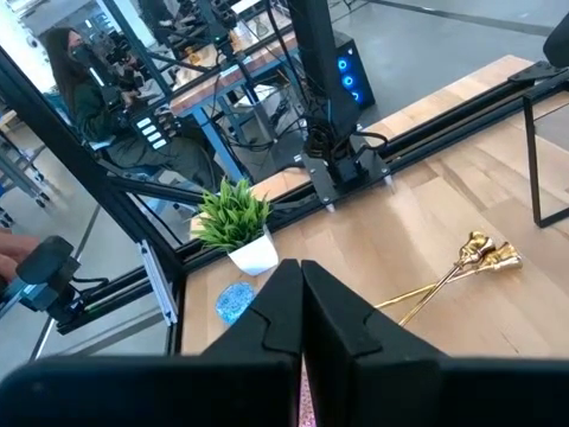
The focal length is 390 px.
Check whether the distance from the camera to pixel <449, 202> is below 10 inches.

no

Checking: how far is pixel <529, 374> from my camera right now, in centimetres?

about 3.7 centimetres

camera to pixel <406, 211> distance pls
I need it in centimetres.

about 58.9 centimetres

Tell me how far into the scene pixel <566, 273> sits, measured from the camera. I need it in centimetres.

about 41.5 centimetres

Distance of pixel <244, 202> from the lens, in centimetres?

about 57.3 centimetres

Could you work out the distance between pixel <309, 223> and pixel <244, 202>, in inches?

about 5.8 inches

